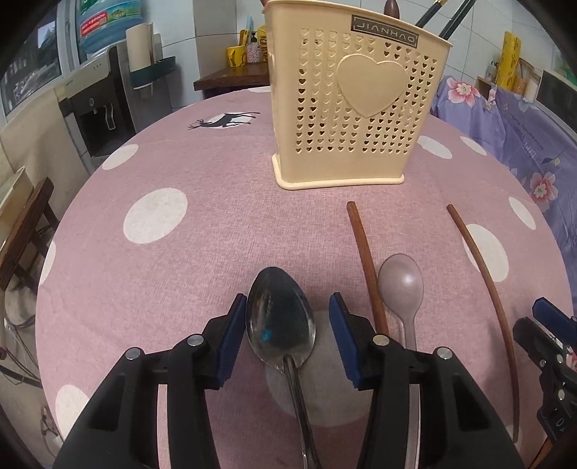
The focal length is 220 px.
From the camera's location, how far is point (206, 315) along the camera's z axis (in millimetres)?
124

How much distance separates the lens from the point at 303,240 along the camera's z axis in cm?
15.8

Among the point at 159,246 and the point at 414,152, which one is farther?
the point at 414,152

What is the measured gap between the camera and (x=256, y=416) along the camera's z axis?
89mm

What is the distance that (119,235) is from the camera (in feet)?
0.526

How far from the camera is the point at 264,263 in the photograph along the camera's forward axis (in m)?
0.147

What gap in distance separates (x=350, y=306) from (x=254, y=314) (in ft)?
0.196

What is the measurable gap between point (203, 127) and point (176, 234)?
211 mm

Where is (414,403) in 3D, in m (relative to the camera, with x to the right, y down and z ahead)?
(0.073, 0.093, 0.087)

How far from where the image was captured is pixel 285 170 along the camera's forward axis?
0.592ft

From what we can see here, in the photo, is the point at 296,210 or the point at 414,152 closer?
the point at 296,210

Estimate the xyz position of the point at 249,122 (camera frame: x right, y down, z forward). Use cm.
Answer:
(-5.8, -17.4, 28.6)

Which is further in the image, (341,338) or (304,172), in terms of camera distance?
(304,172)

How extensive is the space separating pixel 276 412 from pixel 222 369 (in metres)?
0.052

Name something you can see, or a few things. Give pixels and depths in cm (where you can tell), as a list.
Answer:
- bench (37, 218)
- polished steel spoon (280, 318): 10.6 cm
- cream plastic utensil basket (357, 108): 13.4 cm

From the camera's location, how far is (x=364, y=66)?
10.6cm

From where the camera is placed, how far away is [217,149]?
24.0 centimetres

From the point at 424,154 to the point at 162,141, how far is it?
37.9cm
